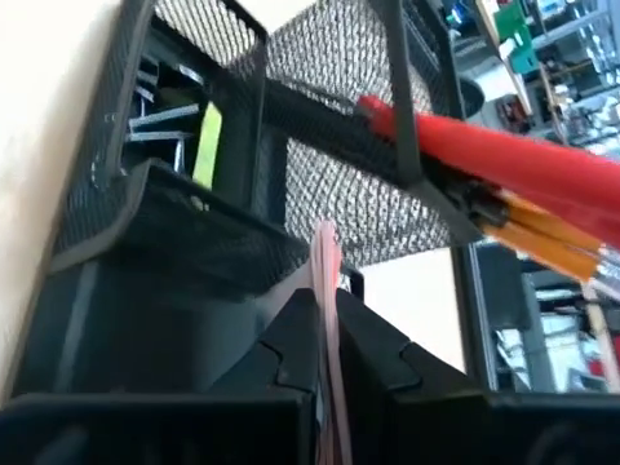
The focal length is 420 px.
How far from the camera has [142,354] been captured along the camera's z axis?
0.460 feet

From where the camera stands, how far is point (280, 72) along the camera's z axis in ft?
0.585

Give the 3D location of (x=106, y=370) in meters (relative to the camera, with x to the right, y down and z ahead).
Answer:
(-0.066, 0.044, 0.128)

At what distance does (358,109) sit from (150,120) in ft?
0.233

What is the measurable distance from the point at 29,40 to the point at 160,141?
0.058 m

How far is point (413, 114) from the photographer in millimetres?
120

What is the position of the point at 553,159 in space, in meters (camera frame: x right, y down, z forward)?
(0.049, -0.015, 0.087)

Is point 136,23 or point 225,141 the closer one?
point 136,23

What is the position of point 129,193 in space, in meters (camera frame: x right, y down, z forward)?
(-0.044, -0.010, 0.098)

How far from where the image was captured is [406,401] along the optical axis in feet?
0.177

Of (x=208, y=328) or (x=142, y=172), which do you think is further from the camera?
(x=208, y=328)

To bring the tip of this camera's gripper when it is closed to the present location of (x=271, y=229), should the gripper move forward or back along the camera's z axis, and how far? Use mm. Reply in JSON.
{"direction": "forward", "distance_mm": 27}

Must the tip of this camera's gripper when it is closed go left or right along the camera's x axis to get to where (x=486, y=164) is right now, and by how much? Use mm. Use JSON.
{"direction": "right", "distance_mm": 39}

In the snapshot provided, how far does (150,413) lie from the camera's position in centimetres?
3.2

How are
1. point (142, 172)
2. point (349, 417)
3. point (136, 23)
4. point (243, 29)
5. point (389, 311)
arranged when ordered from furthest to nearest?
point (389, 311) > point (243, 29) > point (136, 23) > point (142, 172) > point (349, 417)

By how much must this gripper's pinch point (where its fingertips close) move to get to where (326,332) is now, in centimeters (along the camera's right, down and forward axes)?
(0.1, 0.2, -2.4)

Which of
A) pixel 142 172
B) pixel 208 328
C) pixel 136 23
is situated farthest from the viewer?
pixel 208 328

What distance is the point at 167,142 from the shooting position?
144mm

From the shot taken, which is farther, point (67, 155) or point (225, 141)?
point (225, 141)

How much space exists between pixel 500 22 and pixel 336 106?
2647mm

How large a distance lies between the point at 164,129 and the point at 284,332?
3.95 inches

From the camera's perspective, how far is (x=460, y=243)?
143mm

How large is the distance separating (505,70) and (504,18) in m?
0.290

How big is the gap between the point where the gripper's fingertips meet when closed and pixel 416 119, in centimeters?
5.9

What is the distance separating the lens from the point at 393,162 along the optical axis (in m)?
0.131

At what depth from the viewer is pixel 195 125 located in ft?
0.504

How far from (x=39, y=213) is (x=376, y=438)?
121 millimetres
